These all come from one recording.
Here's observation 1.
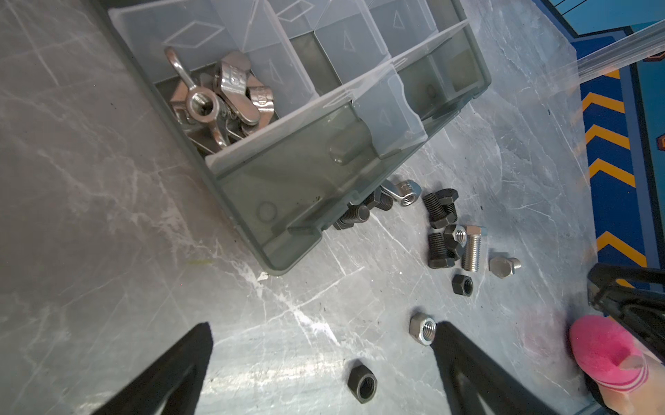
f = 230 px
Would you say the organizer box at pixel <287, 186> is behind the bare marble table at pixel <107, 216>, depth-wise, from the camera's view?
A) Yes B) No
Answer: A
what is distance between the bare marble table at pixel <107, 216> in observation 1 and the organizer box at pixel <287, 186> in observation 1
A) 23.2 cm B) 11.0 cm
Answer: B
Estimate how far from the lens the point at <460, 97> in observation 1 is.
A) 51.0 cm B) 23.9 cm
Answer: B
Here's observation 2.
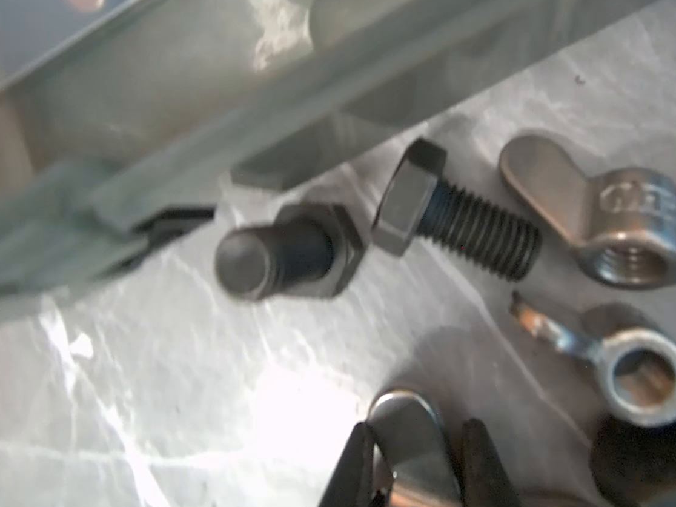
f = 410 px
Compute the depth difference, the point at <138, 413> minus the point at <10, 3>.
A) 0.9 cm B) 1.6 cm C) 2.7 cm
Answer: C
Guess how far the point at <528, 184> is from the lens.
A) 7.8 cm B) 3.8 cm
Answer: A
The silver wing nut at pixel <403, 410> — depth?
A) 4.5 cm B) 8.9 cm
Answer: B
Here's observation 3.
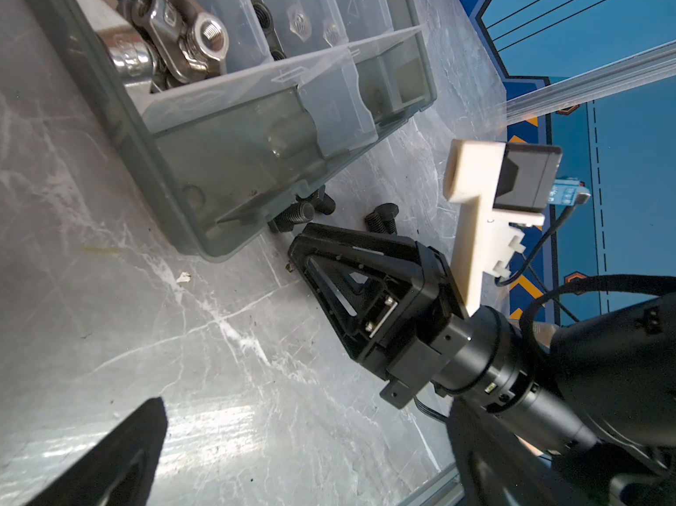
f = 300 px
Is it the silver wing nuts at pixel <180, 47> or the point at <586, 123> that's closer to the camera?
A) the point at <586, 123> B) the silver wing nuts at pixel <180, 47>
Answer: B
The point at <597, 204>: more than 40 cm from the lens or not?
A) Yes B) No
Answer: A
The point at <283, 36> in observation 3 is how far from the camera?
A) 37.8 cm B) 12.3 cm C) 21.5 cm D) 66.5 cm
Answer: C
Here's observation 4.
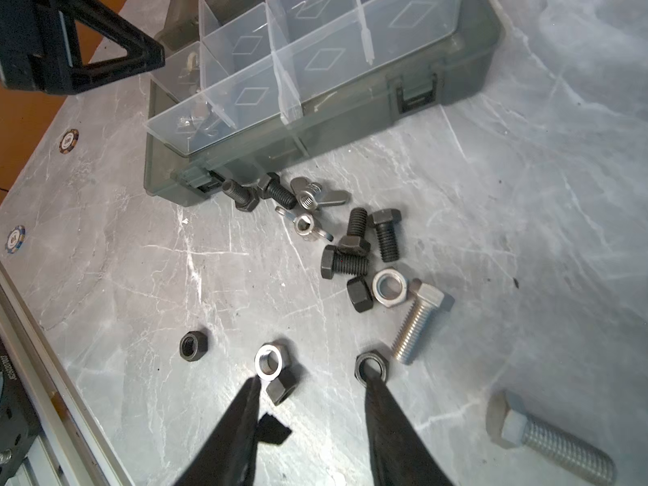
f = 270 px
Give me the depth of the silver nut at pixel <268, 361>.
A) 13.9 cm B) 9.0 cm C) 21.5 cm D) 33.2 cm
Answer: C
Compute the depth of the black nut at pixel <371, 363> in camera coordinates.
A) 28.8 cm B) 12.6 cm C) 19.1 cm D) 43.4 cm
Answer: C
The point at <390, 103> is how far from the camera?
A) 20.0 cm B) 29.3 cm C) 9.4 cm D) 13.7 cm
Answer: A
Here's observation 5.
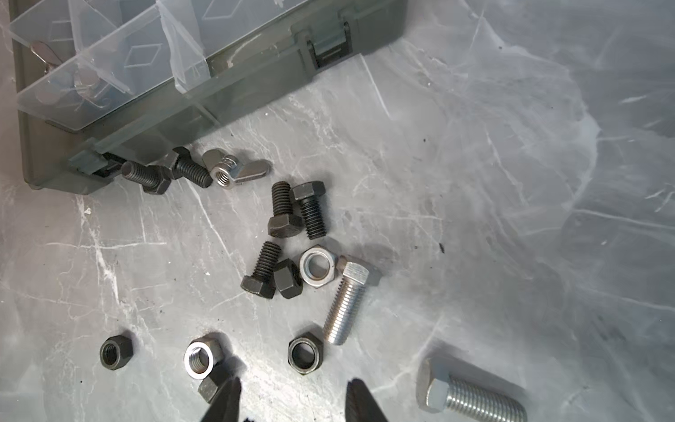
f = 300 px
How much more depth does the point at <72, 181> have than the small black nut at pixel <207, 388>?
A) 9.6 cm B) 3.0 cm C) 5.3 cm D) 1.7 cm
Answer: B
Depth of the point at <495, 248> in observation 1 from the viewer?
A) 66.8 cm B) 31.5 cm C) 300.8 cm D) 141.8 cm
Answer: B
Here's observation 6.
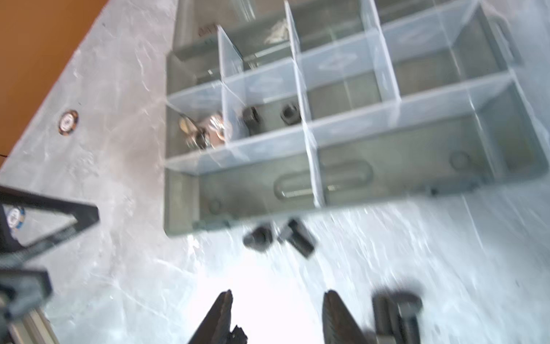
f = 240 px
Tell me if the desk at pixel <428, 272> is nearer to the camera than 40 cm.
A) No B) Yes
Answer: B
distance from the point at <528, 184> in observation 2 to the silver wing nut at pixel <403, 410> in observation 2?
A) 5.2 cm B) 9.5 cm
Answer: A
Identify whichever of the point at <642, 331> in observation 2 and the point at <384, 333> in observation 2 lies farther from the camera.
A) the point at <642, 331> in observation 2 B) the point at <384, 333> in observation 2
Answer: B
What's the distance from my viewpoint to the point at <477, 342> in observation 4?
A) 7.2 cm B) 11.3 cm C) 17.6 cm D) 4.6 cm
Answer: C
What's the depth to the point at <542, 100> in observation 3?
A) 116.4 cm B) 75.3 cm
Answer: B
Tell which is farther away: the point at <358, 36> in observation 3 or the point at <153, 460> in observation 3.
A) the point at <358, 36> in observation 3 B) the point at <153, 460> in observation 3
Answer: A
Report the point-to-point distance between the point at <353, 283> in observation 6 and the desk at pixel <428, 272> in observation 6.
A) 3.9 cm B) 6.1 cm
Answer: B
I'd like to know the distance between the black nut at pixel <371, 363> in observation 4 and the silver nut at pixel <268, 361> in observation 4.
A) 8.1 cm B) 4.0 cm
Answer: A
